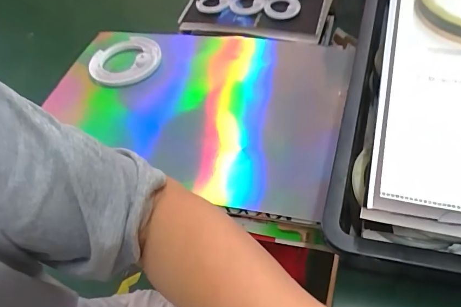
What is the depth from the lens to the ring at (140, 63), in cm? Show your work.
Edge pixels: (90, 77), (160, 49)
Actual size across the view ≈ 14.3 cm
Apparent size = √((160 - 90)² + (77 - 49)²) = 75 px
Focal length ≈ 360 px
Distance from the camera = focal length × actual size / apparent size = 360 × 14.3 / 75 = 68.6 cm
